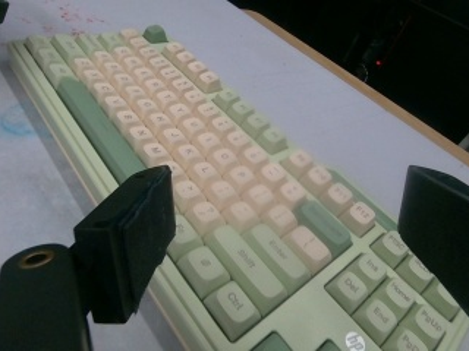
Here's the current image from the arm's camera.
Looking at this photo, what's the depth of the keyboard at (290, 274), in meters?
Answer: about 0.163 m
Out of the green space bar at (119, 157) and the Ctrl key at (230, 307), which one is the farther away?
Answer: the green space bar
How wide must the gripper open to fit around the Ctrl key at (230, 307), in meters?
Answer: about 0.017 m
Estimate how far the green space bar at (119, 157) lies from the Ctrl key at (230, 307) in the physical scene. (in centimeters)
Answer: about 11.1 cm
